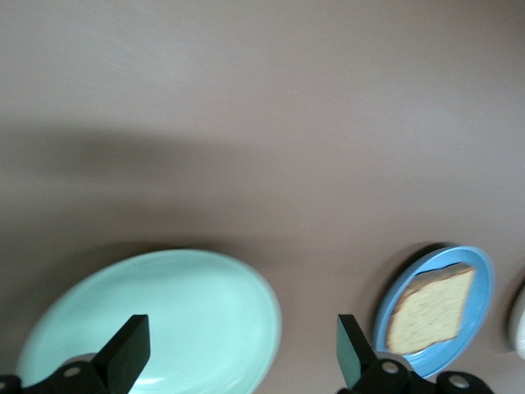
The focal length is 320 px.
[request] How far is it from the fingertips to the blue plate at (481, 271)?
[reply] roughly 39.5 centimetres
[request] The pale green plate at (205, 311): still ahead of the fingertips after they advance 6 centimetres in the direction they face? Return a boolean.
[reply] True
[request] Please report the left/right offset of the pale green plate at (205, 311) from the gripper.
[reply] Close to 4.4 centimetres left.
